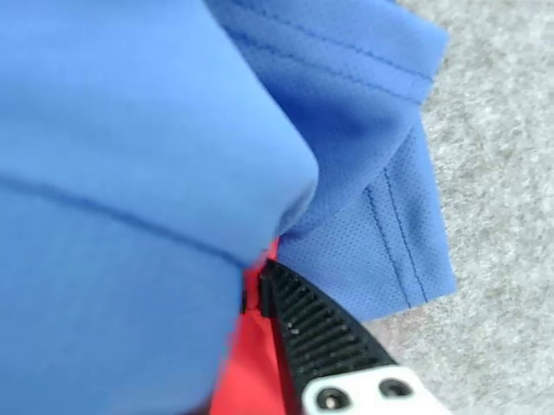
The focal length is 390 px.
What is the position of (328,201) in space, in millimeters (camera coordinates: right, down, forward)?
(17, -1, 113)

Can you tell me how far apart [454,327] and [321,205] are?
80mm

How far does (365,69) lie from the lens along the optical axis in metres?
0.090

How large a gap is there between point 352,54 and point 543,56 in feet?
0.216

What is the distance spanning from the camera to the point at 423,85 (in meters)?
0.095

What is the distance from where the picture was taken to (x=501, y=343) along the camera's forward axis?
154 millimetres

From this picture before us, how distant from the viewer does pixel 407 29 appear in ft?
0.298

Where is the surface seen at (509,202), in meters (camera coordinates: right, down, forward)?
(0.079, 0.000, 0.130)

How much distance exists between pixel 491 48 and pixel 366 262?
0.073m

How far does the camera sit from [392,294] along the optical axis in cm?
13.8

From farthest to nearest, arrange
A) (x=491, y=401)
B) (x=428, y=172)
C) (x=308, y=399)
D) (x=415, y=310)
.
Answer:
(x=491, y=401)
(x=415, y=310)
(x=428, y=172)
(x=308, y=399)

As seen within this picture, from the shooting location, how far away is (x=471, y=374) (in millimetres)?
159

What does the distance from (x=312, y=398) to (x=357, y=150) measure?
2.38 inches

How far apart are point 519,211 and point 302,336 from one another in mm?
92

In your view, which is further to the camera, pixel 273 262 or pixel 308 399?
pixel 273 262

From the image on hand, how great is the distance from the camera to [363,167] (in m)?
0.106

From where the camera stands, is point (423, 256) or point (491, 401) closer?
point (423, 256)

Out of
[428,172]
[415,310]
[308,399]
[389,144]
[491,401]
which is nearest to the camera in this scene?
[308,399]

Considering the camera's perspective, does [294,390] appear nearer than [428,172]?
Yes

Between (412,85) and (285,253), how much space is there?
0.202 ft

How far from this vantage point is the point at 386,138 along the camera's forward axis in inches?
3.93

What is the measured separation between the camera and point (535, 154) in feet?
0.408

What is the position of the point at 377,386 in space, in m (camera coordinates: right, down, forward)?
(0.020, 0.034, 0.073)
